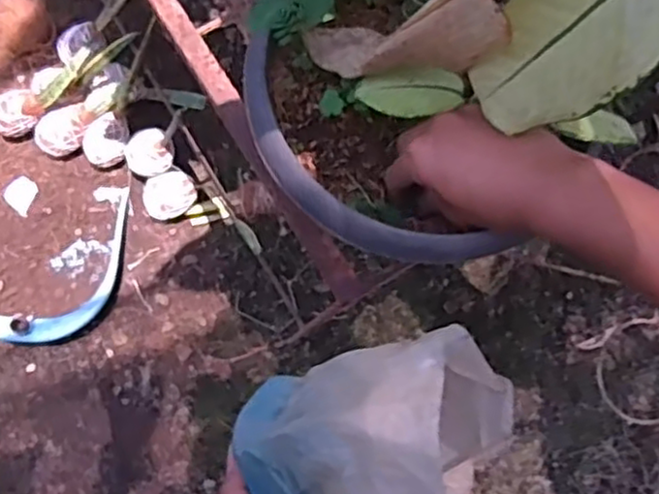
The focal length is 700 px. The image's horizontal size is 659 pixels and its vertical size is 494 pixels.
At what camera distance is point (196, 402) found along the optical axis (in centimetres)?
107.7

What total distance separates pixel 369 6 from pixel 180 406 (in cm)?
75.3

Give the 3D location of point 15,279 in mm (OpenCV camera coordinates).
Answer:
(-478, 49, 1029)

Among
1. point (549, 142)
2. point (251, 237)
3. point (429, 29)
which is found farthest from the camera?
point (251, 237)

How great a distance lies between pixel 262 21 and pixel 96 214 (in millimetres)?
706

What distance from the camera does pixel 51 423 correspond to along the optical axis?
103.9 cm

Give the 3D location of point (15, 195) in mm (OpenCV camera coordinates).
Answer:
(-481, -80, 1029)

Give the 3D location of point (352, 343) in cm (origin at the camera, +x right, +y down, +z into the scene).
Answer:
(3.4, 15.0, 111.4)

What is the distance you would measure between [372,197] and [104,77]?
728 mm

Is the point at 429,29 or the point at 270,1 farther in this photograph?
the point at 270,1

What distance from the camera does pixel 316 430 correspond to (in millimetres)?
343

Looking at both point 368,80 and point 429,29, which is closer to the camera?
point 429,29

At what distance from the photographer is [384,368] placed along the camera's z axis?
35.7cm

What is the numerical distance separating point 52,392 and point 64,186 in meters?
0.316

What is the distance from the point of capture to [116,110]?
102.7 centimetres

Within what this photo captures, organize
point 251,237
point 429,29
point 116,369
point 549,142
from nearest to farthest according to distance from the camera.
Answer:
1. point 429,29
2. point 549,142
3. point 251,237
4. point 116,369

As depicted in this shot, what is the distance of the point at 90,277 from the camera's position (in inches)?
42.22

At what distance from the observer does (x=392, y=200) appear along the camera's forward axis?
49.6 cm

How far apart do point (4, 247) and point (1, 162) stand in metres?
0.141

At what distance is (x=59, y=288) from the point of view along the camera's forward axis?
1055 millimetres

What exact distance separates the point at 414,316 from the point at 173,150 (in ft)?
1.512

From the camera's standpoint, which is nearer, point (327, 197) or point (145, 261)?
point (327, 197)

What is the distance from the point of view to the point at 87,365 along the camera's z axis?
1053mm
